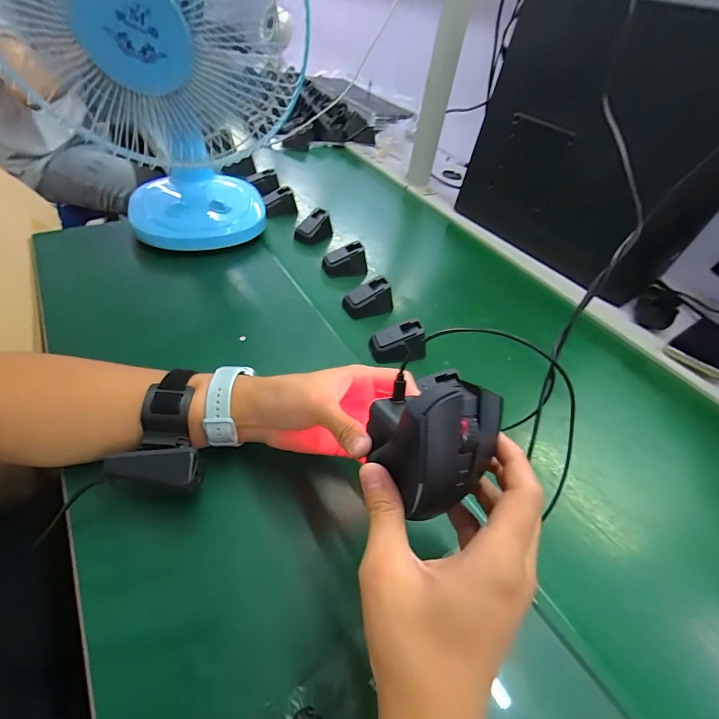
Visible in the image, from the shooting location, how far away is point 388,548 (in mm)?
196

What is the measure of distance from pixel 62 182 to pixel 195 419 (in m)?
1.201

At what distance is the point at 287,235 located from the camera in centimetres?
63.1

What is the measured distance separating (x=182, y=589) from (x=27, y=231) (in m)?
0.591

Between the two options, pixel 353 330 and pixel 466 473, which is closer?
pixel 466 473

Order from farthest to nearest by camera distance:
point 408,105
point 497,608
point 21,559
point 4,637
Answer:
point 408,105, point 21,559, point 4,637, point 497,608

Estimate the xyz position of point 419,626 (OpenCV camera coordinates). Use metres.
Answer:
(0.029, 0.128, 0.176)

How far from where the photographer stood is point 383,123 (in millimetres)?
1037

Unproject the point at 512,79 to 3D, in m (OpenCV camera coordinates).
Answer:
(0.245, -0.446, 0.584)

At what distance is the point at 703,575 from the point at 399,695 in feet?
2.410

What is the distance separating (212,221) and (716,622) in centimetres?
99.9

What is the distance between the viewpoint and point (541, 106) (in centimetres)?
56.6

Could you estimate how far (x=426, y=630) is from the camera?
0.572 ft

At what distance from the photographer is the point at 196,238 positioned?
0.525 meters

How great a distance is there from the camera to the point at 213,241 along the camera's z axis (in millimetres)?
539

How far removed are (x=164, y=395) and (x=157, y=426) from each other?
0.082 ft

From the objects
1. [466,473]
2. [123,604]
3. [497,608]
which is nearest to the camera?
[497,608]

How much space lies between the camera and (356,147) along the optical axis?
98.5 centimetres

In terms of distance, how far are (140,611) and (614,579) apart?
0.813m

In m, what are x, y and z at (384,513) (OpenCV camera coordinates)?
(0.014, 0.088, 0.209)

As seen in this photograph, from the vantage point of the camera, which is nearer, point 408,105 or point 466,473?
point 466,473

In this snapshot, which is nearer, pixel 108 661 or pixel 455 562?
pixel 455 562

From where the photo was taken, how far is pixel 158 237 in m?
0.521
